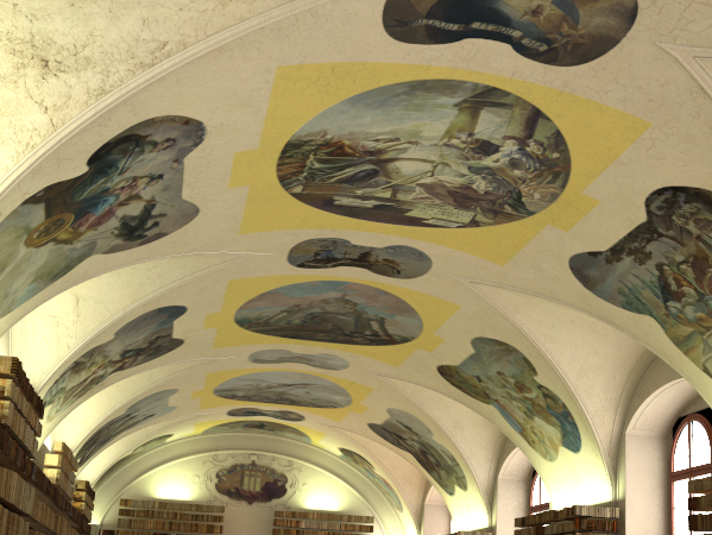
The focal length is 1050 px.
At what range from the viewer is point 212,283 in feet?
60.5

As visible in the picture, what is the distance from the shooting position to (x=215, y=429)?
1396 inches

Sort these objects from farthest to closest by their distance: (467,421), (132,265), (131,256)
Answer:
(467,421)
(132,265)
(131,256)

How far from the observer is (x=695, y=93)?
36.4 ft

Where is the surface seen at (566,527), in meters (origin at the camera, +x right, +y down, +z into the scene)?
(4.04, 4.98, 19.78)

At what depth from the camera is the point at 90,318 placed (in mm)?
17963

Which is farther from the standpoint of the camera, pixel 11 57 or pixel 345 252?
pixel 345 252

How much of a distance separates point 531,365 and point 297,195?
7.07 m

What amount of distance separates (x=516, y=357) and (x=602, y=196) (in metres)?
6.88

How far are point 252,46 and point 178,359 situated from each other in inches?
546

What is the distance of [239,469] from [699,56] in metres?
27.8

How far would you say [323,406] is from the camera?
99.2ft

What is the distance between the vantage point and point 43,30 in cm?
996

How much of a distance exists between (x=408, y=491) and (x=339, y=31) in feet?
84.3

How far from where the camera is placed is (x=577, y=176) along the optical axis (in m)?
13.5

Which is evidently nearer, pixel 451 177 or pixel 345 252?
pixel 451 177

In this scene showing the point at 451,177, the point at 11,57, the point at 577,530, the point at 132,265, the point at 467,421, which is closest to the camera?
the point at 11,57

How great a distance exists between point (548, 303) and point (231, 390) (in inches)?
515

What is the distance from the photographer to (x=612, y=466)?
19841 millimetres

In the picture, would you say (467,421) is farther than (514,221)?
Yes

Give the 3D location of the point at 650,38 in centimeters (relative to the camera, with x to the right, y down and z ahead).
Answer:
(292, -225, 1053)

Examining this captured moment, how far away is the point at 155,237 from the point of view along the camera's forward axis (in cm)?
1510

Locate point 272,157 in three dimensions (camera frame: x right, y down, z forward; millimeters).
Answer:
(-1050, -1384, 13577)
